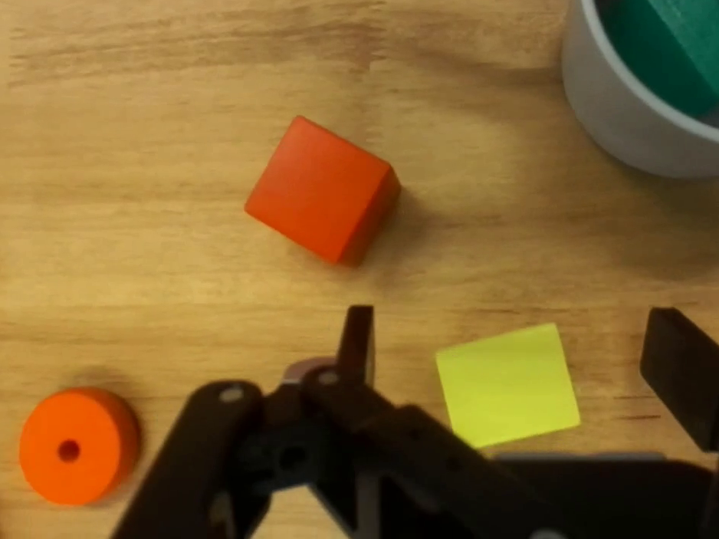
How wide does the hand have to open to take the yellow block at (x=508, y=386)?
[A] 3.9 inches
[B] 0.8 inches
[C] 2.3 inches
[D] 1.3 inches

[D]

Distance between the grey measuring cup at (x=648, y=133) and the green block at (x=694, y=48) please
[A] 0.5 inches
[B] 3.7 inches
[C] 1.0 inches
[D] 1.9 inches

[C]

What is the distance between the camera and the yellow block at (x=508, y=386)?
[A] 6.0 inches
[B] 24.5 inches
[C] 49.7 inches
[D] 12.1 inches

[A]

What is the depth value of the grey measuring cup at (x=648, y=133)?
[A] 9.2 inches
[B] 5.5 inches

[B]

